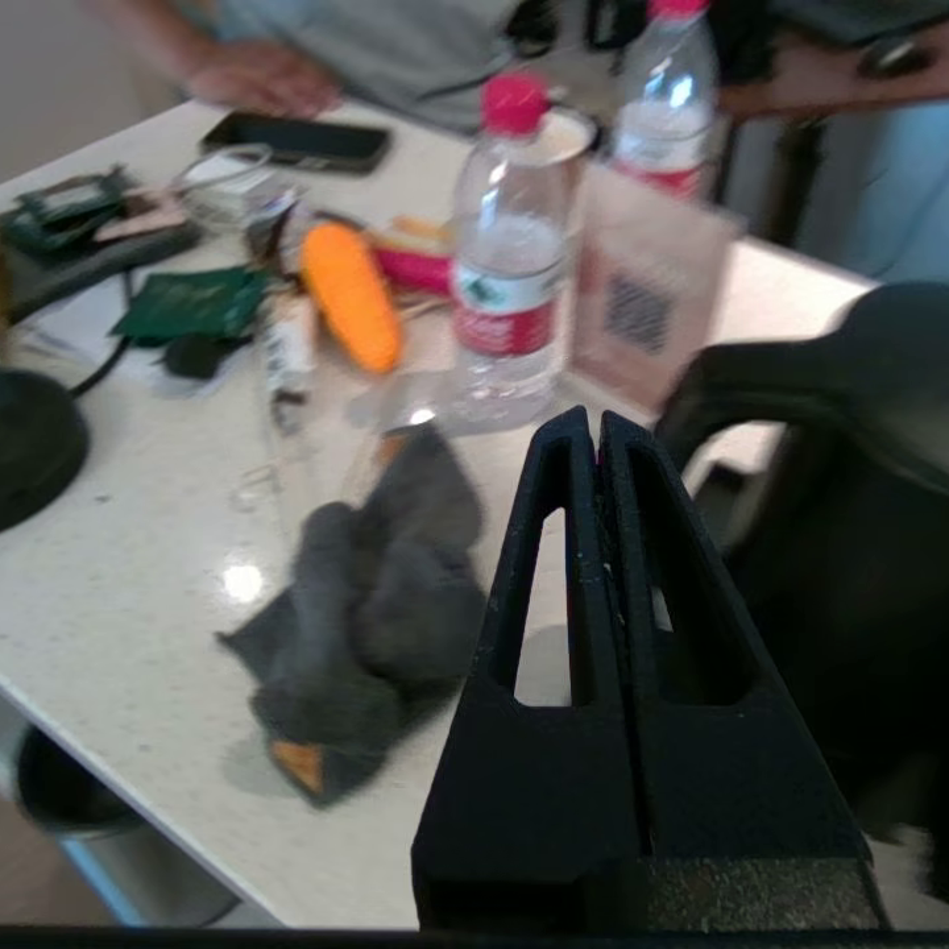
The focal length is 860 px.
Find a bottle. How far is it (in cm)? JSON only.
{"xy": [510, 193], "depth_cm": 44.7}
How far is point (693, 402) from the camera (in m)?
0.33
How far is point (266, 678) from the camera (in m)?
0.42
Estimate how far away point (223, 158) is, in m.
0.71
